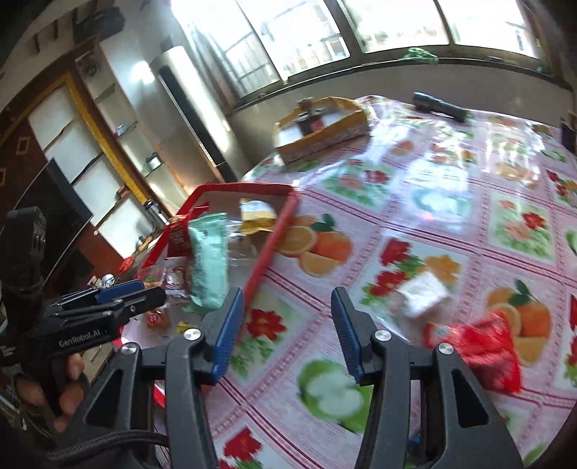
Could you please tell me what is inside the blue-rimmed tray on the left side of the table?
The tray's rim is actually red, and it holds several packets, including a pale green one.

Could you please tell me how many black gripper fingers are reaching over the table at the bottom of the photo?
Two gripper fingers

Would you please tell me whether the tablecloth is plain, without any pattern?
No, it's patterned.

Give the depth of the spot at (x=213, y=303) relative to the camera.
20cm.

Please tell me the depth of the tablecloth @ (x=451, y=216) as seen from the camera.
21cm.

